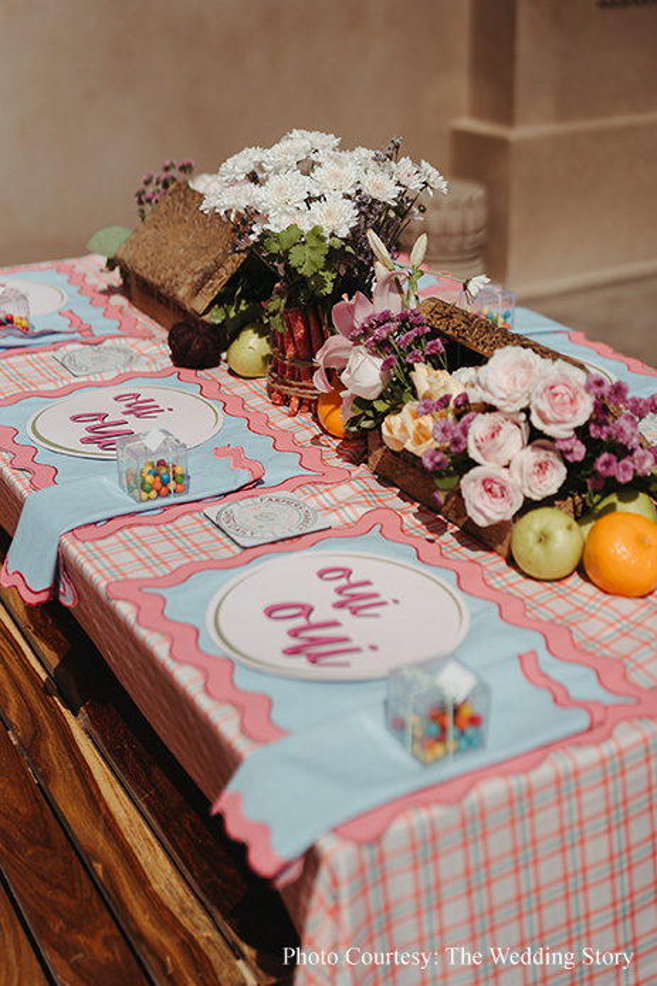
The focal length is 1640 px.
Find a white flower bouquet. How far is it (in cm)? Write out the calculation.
Location: (310, 239)
Edges: (270, 392), (346, 151)
Size in pixels = √((346 − 270)² + (392 − 151)²) = 253 px
Real size ≈ 27.3 cm
Distance from the camera = focal length × real size / size in pixels = 1640 × 27.3 / 253 = 177.0 cm
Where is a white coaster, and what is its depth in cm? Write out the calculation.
Location: (266, 519)
Edges: (210, 519), (327, 521)
Size in pixels = √((327 − 210)² + (521 − 519)²) = 117 px
Real size ≈ 11.1 cm
Distance from the camera = focal length × real size / size in pixels = 1640 × 11.1 / 117 = 155.6 cm
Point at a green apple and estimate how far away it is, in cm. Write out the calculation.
Location: (547, 544)
Edges: (521, 517), (573, 571)
Size in pixels = √((573 − 521)² + (571 − 517)²) = 75 px
Real size ≈ 6.7 cm
Distance from the camera = focal length × real size / size in pixels = 1640 × 6.7 / 75 = 146.5 cm
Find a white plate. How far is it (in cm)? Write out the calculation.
Location: (337, 616)
Edges: (206, 616), (467, 613)
Size in pixels = √((467 − 206)² + (616 − 613)²) = 261 px
Real size ≈ 22.2 cm
Distance from the camera = focal length × real size / size in pixels = 1640 × 22.2 / 261 = 139.5 cm
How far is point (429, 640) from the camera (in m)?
1.361
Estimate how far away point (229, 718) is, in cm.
128.3
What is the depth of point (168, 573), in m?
1.473
